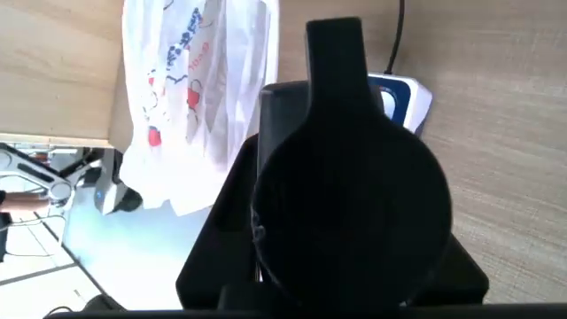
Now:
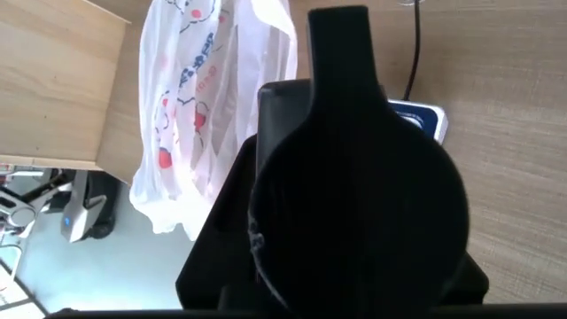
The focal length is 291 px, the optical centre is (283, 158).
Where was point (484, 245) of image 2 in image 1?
[466, 226]
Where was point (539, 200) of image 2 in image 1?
[526, 180]
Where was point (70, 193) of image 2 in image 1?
[100, 169]
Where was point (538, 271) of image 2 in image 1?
[518, 254]
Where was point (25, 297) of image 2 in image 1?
[71, 261]
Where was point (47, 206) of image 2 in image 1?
[82, 180]
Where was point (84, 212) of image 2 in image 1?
[113, 186]
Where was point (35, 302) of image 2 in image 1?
[80, 266]
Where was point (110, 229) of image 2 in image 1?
[138, 203]
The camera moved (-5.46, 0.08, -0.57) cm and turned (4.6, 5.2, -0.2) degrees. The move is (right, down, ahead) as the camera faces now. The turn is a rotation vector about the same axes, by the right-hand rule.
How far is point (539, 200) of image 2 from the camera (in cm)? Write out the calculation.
Same point in image 1: (526, 180)
Lens distortion: small
With the camera's turn undone = (526, 180) rotated by (-4.6, -5.2, 0.2) degrees = (486, 202)
Shift in x = 486 - 539 = -53 px
Pixels from centre = 486 - 283 = 203 px
Depth = (focal length * move right - pixels from centre * move ahead) / shift = (291 * (-5.46) - 203 * (-0.57)) / (-53) = (-1588.86 - (-115.71)) / (-53) = -1473.15 / (-53) = 27.8 cm
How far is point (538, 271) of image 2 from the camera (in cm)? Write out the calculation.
Same point in image 1: (518, 254)
Lens distortion: small
With the camera's turn undone = (518, 254) rotated by (-4.6, -5.2, 0.2) degrees = (483, 274)
Shift in x = 483 - 538 = -55 px
Pixels from centre = 483 - 283 = 200 px
Depth = (focal length * move right - pixels from centre * move ahead) / shift = (291 * (-5.46) - 200 * (-0.57)) / (-55) = (-1588.86 - (-114)) / (-55) = -1474.86 / (-55) = 26.8 cm
